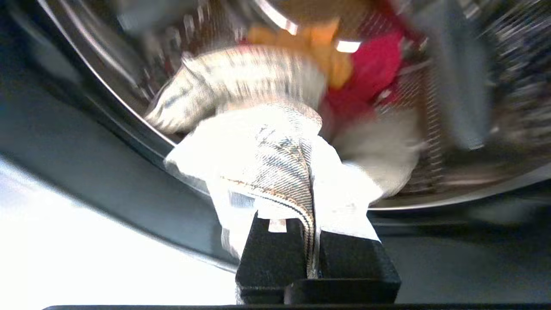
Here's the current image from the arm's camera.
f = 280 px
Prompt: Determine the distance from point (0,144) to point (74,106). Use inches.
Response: 2.4

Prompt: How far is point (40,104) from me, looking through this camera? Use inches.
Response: 8.5

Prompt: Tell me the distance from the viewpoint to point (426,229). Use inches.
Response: 9.7

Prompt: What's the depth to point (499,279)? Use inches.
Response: 7.3

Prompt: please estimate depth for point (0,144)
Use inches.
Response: 7.6

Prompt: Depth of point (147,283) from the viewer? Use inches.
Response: 12.2

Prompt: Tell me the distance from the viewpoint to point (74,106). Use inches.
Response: 9.4

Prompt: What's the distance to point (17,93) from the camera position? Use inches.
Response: 8.0

